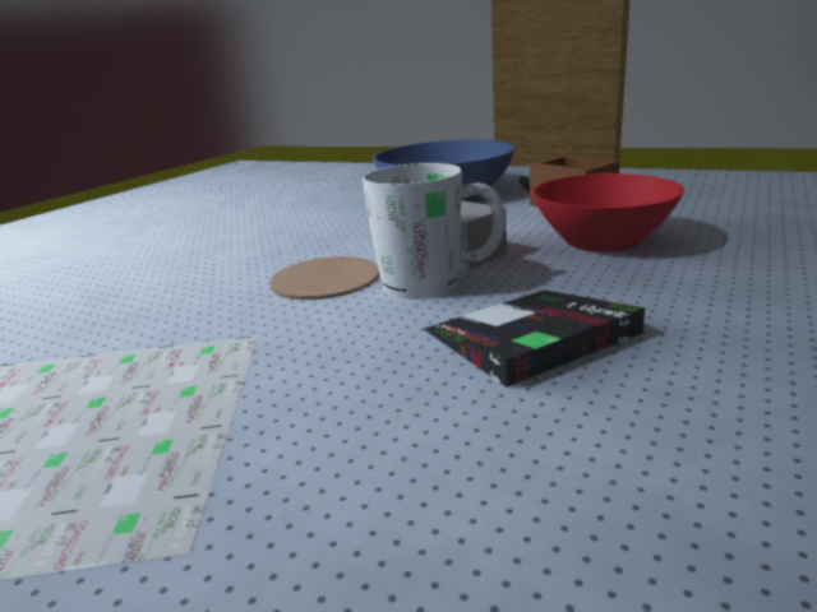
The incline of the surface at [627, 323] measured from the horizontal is 89 degrees.
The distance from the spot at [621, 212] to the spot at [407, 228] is 189 mm.
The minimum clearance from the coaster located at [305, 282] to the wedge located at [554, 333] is 99 mm.
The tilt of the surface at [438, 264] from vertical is 5 degrees.
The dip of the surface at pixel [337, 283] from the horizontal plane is 0 degrees.
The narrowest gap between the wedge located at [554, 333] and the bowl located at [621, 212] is 84 mm.
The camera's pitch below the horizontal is 24 degrees.
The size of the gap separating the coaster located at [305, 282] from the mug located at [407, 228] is 10 mm.
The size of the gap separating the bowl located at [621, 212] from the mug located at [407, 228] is 67 mm.
